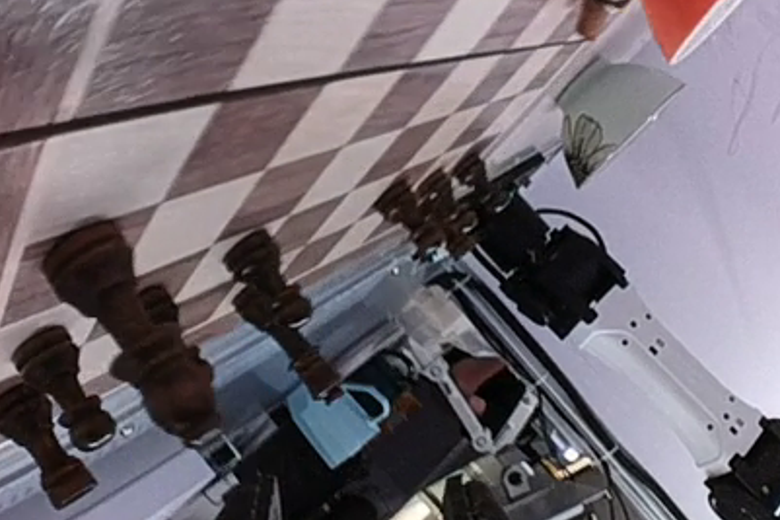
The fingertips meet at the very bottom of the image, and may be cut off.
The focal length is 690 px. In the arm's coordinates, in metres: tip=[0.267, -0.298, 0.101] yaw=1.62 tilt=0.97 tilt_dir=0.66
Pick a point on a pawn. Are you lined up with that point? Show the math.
Pawn: pixel (45, 359)
Going straight down, the gripper lands at: (105, 195)
Gap right in the picture ≈ -0.036 m
Gap up in the picture ≈ -0.034 m
Picture right, in the arm's axes = (cos(yaw), sin(yaw)) = (cos(1.62), sin(1.62)) = (-0.049, 0.999)
Picture up, in the arm's axes = (-sin(yaw), cos(yaw)) = (-0.999, -0.049)
Move = gap right × picture right + gap up × picture up = -0.036 × (-0.049, 0.999) + (-0.034) × (-0.999, -0.049) = (0.036, -0.034) m
New position = tip + move = (0.267, -0.298) + (0.036, -0.034) = (0.303, -0.332) m
Length of the move = √(0.036² + (-0.034)²) = 0.050 m
Lined up (within 0.02 m)? 0.050 ≥ 0.02, so no
